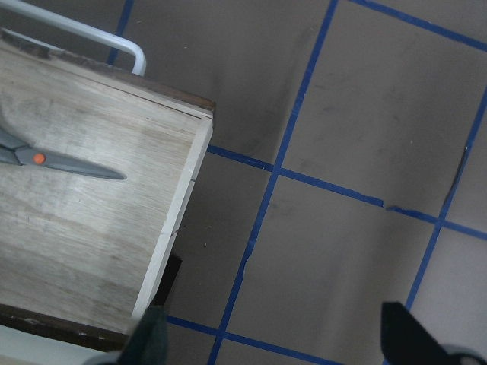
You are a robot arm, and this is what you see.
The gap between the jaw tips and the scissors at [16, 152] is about 302 millimeters.
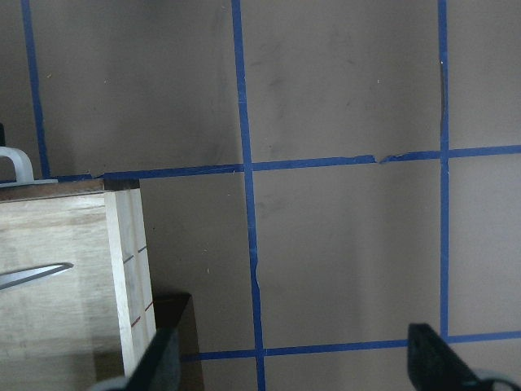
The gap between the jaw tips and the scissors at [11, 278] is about 312 millimeters.
